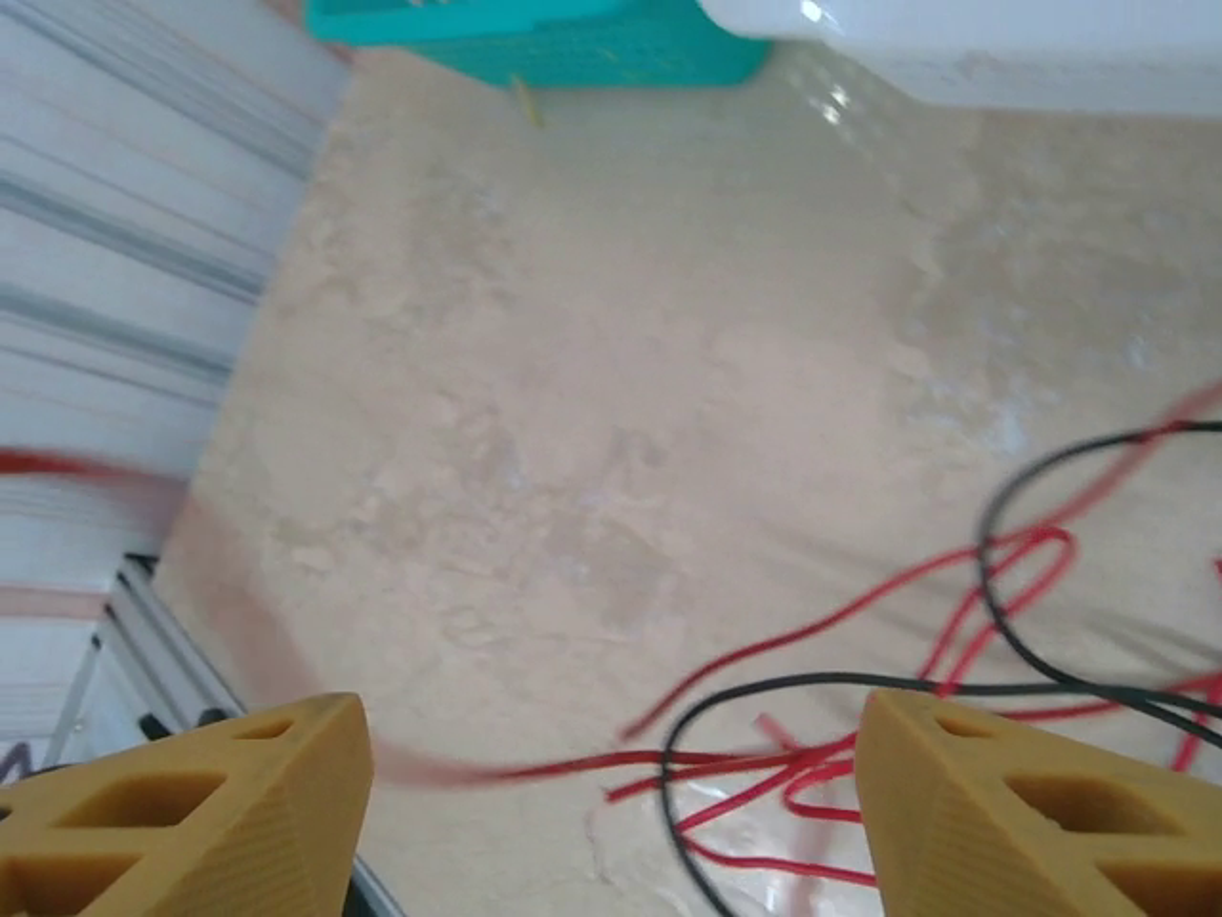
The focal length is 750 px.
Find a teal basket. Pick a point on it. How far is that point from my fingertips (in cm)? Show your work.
Where the fingertips would meet: pixel (612, 725), depth ≈ 9.4 cm
Teal basket: pixel (541, 52), depth ≈ 34.7 cm
Ahead = object depth - fingertip depth = 34.7 - 9.4 = 25.3 cm
Right of the fingertips ≈ -3.1 cm
Down from the fingertips ≈ -22.0 cm
Distance = √(ahead² + right² + down²) = √(25.3² + (-3.1)² + (-22.0)²) = 33.7 cm
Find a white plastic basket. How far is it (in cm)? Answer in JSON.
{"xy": [1054, 56], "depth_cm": 16.8}
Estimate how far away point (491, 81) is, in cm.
43.3
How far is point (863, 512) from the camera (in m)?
0.271
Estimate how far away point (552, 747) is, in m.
0.330
